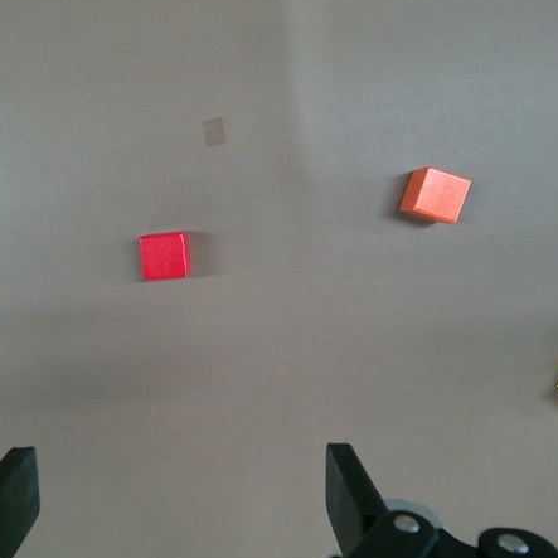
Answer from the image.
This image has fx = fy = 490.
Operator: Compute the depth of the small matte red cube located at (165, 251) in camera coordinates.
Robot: It's 21 inches away.
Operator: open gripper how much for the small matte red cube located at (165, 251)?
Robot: 2 inches, roughly.
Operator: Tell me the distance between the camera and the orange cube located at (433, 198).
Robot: 21 inches, roughly.
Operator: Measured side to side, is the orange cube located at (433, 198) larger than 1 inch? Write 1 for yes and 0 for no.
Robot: 1
